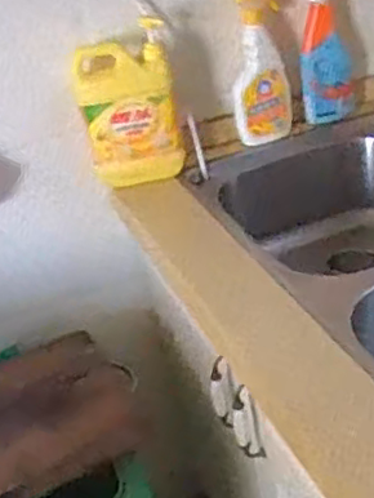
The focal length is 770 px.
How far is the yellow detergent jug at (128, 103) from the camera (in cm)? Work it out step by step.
Endpoints: (140, 17), (170, 178)
Actual size: about 25.6 cm
Size in pixels = sqrt((170 - 140)^2 + (178 - 17)^2) = 164 px
Distance from the camera = focal length * actual size / size in pixels = 770 * 25.6 / 164 = 120.2 cm
